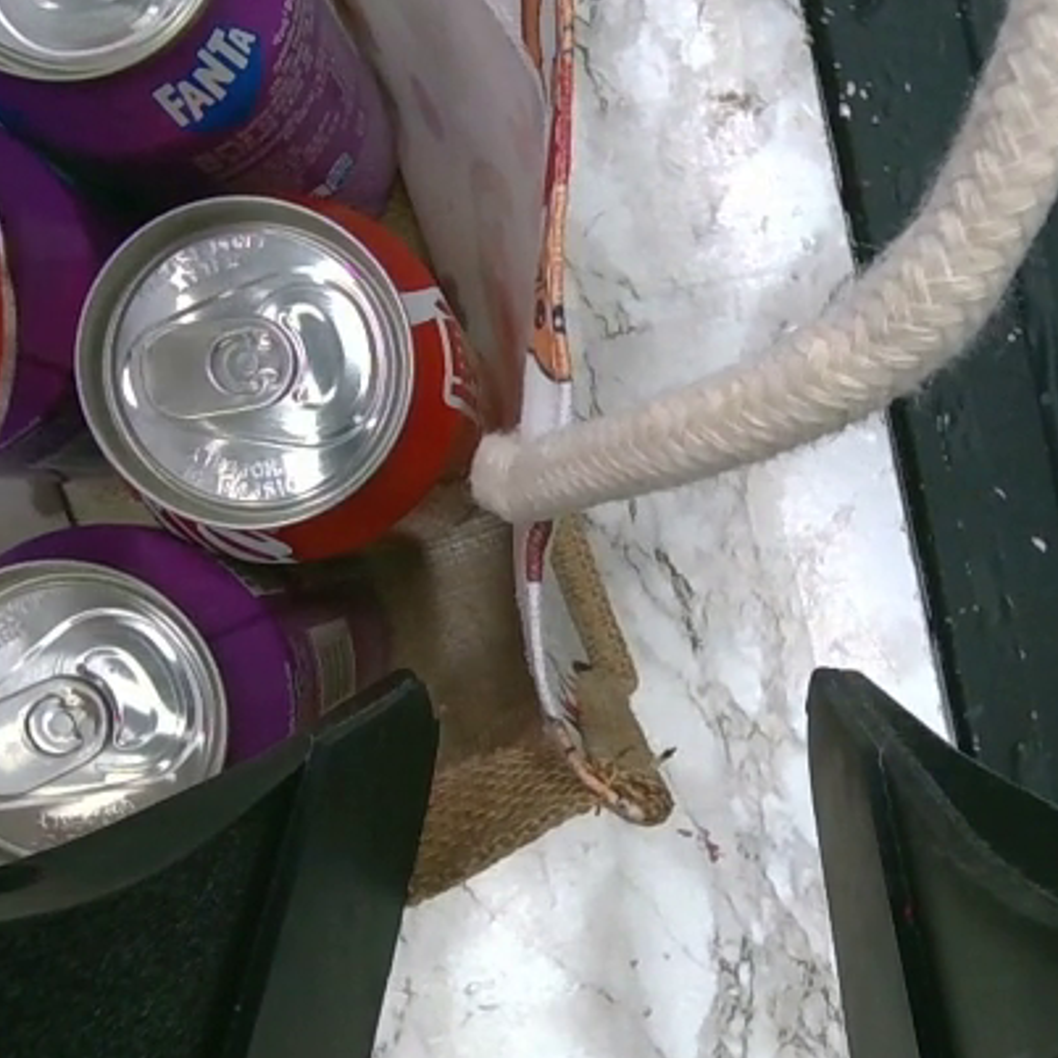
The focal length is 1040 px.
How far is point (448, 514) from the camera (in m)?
0.271
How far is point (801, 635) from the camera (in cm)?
29.3
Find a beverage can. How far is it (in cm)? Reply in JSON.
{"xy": [109, 664], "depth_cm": 16.7}
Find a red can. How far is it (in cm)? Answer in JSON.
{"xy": [277, 380], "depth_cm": 16.6}
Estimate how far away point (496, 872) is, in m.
0.287
